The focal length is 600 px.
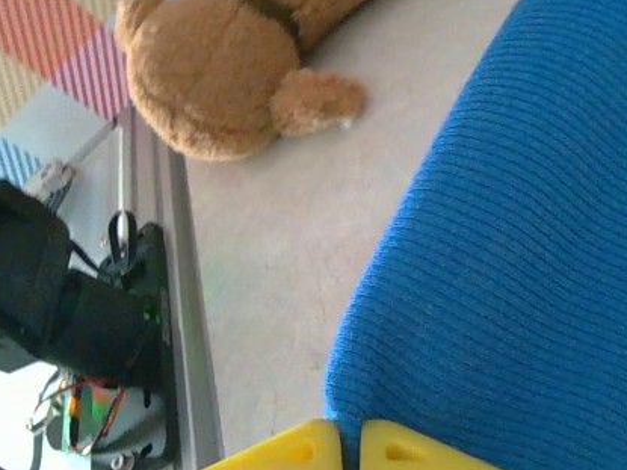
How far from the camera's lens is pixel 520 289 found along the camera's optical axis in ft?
0.345

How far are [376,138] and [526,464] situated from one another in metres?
0.280

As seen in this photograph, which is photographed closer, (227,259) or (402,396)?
(402,396)

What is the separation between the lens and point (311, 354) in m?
0.318

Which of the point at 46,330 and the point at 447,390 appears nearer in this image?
the point at 447,390

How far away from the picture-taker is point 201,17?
0.382 meters

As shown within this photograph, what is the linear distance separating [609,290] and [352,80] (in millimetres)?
289

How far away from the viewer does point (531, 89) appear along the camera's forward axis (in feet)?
0.363

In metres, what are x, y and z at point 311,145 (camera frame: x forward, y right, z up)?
(0.404, -0.001, 0.061)

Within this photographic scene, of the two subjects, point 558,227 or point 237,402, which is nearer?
point 558,227

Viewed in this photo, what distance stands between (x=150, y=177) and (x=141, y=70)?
158 millimetres

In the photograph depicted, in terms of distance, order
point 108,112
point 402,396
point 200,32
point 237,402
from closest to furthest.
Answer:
point 402,396 < point 237,402 < point 200,32 < point 108,112

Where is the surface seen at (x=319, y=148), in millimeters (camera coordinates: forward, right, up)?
(397, 4, 58)

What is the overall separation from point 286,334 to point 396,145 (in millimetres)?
128

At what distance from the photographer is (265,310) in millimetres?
358

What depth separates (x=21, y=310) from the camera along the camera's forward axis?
1.062ft

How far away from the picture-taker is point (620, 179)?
11.5 cm

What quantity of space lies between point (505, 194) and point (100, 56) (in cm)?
57.9

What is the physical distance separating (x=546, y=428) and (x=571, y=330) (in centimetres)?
1.9

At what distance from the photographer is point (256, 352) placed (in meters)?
0.346

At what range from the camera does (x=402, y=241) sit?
10.2 cm

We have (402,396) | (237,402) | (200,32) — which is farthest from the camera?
(200,32)

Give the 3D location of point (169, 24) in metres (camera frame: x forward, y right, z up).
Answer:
(0.385, -0.092, 0.136)
